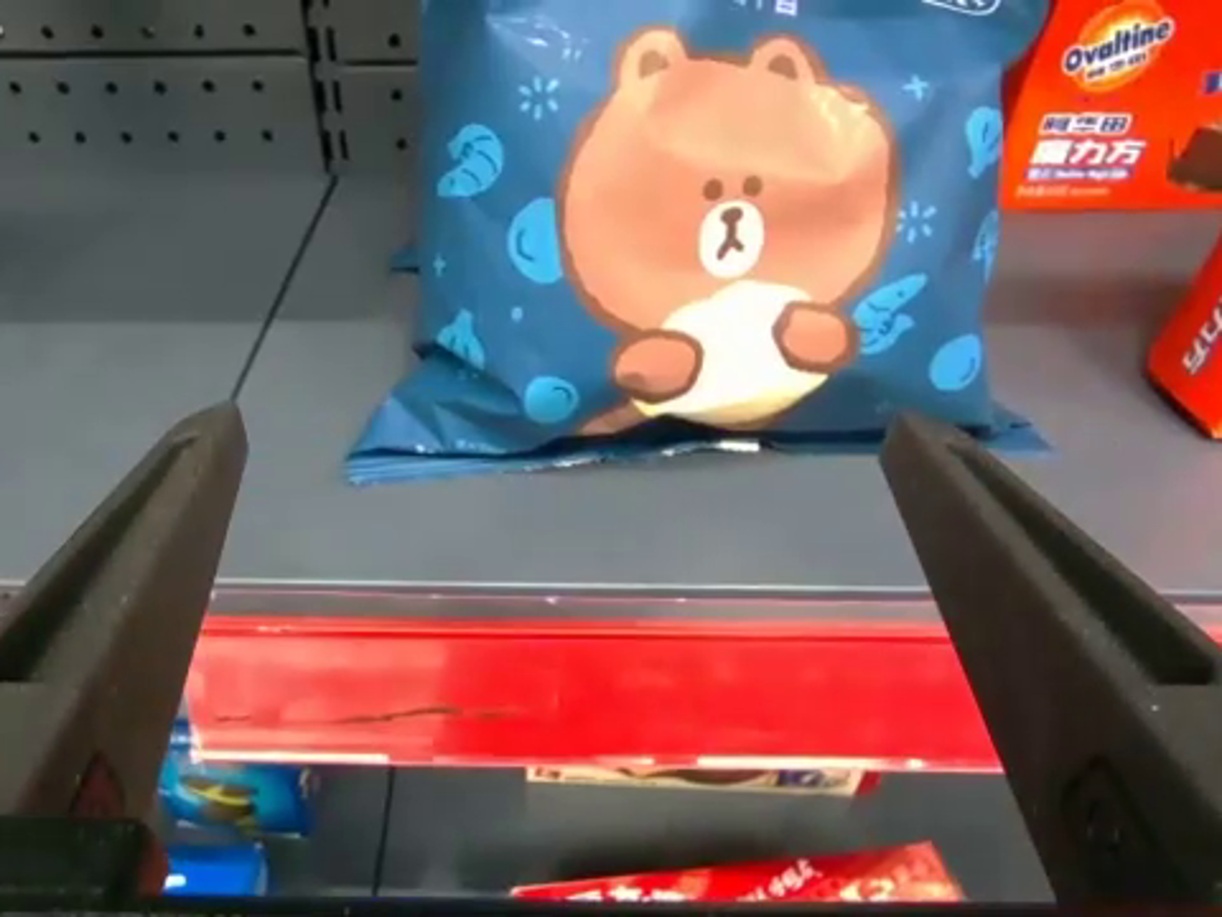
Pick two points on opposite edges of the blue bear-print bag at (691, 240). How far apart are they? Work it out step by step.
Physical span ≈ 14.7 cm
Edge pixels: (418, 240), (996, 240)
Span in the image = 996 - 418 = 578 px
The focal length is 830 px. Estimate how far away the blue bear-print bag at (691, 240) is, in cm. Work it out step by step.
Distance from the camera = focal length × physical span / span in the image = 830 × 14.7 / 578 = 21.1 cm
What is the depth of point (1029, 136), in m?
0.349
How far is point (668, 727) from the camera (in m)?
0.201
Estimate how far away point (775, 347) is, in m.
0.205
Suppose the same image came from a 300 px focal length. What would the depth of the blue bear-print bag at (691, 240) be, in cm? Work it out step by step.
Distance from the camera = focal length × physical span / span in the image = 300 × 14.7 / 578 = 7.6 cm
